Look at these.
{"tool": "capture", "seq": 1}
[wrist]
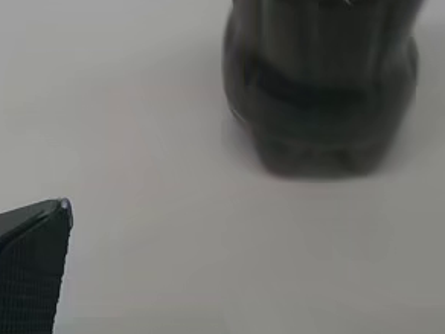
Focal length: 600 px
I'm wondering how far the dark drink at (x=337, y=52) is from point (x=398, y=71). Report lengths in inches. 1.1 inches or so.
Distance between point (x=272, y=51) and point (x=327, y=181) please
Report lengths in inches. The distance is about 1.9 inches.
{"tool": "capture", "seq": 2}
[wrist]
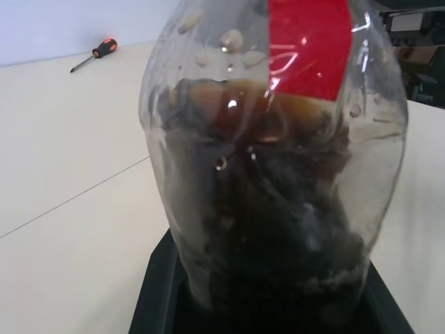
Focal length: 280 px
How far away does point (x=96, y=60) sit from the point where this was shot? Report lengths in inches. It's roughly 23.1 inches from the lens.
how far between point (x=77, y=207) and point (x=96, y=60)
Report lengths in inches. Somewhere around 17.8 inches.
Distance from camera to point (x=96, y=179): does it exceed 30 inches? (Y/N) N
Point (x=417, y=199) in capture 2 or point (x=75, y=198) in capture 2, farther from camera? It would be point (x=417, y=199) in capture 2.
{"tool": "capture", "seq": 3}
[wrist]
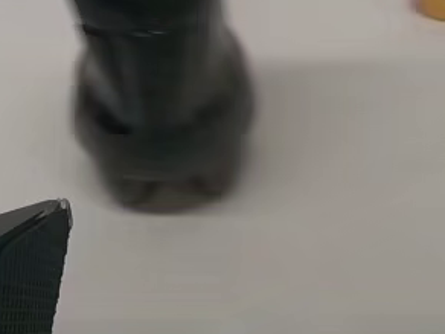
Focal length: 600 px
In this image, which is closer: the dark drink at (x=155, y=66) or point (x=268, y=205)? The closer one is the dark drink at (x=155, y=66).
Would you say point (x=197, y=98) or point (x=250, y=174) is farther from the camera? Point (x=250, y=174) is deeper.
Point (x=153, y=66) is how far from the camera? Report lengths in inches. Roughly 6.3 inches from the viewpoint.
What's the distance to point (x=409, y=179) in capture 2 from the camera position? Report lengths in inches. Point (x=409, y=179) in capture 2 sits about 12.6 inches away.
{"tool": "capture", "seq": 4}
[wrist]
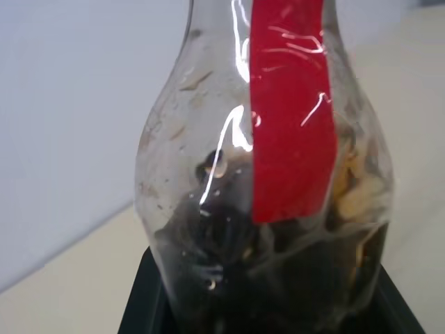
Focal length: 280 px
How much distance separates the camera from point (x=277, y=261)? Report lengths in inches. 3.2 inches, roughly.
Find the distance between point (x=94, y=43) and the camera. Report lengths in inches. It's 18.4 inches away.
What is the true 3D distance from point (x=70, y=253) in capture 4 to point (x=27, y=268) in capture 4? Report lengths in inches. It comes to 3.7 inches.
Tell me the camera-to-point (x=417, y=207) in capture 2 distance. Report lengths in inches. Around 11.3 inches.
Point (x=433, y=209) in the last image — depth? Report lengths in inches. About 10.2 inches.
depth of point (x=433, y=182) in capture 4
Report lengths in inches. Roughly 11.1 inches.
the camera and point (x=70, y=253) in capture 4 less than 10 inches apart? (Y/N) N
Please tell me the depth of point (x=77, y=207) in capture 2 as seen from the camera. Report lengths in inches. Maybe 9.8 inches.
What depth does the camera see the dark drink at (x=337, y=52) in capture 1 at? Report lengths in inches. It's 6.6 inches away.
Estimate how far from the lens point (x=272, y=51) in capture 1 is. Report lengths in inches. Around 6.9 inches.
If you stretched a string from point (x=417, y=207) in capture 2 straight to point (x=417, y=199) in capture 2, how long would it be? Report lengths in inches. Best guess: 0.6 inches.
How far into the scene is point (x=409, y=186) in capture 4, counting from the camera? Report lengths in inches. 11.4 inches from the camera.
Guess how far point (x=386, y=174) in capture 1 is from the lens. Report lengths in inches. 7.8 inches.
